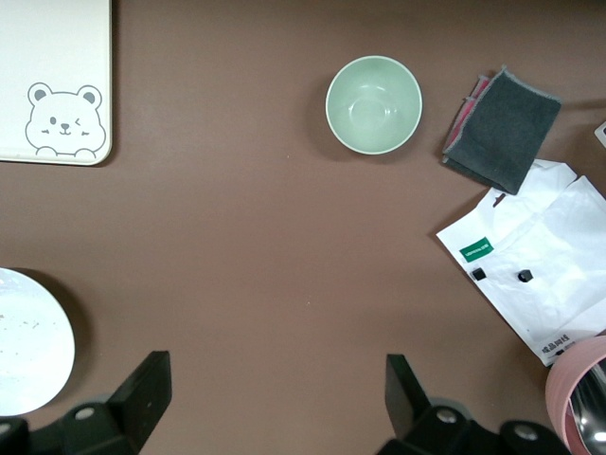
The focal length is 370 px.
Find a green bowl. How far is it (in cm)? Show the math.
Position in the image: (373, 97)
Opposite edges: (374, 56), (374, 154)
Apparent size = 154 - 56 = 98 px
Actual size: about 12.2 cm
Depth = focal length * actual size / apparent size = 370 * 12.2 / 98 = 46.1 cm
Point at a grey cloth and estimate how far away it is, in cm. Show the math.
Position in the image: (495, 147)
Opposite edges: (476, 179), (526, 85)
Apparent size = sqrt((526 - 476)^2 + (179 - 85)^2) = 106 px
Actual size: about 14.2 cm
Depth = focal length * actual size / apparent size = 370 * 14.2 / 106 = 49.6 cm
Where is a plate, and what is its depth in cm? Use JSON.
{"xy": [36, 336], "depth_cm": 54.9}
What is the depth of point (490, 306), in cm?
53.9
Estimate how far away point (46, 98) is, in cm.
51.5
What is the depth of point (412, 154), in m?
0.517
